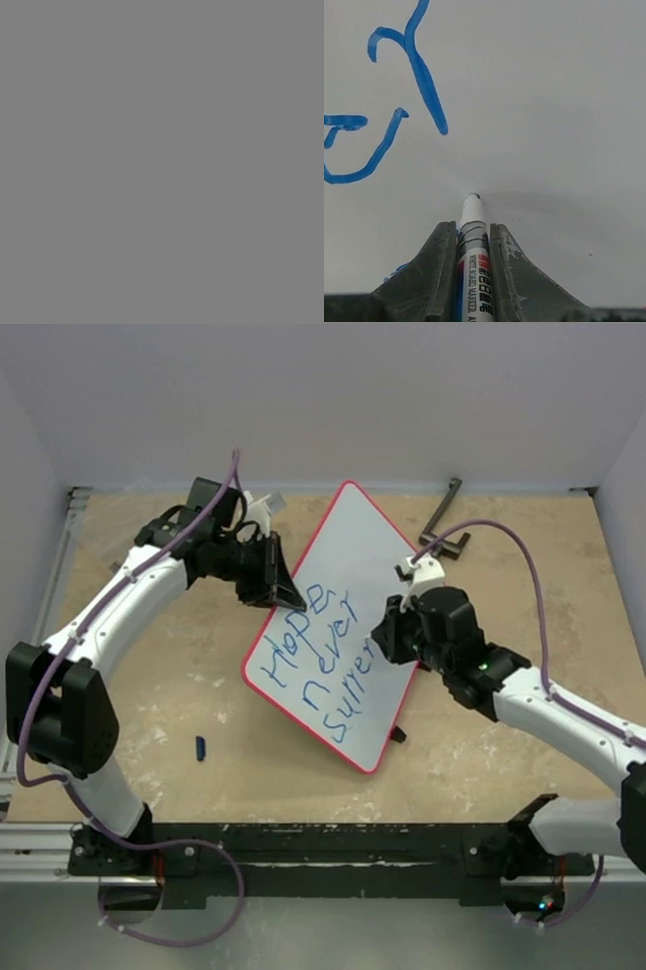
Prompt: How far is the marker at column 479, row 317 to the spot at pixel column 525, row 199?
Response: Roughly 0.106 m.

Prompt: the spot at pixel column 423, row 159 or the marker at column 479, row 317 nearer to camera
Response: The marker at column 479, row 317 is nearer the lens.

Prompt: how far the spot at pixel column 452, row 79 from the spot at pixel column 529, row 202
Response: About 0.065 m apart.

